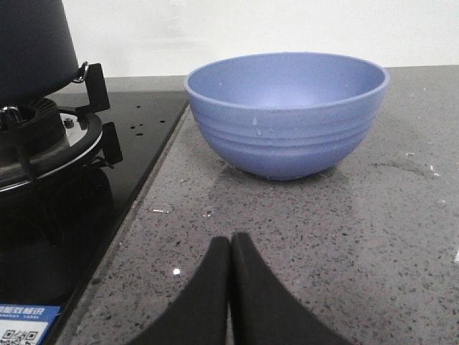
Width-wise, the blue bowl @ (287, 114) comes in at 12.3 cm.
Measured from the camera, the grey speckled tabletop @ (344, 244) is 20.8 cm away.
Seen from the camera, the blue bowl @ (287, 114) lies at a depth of 20.2 cm.
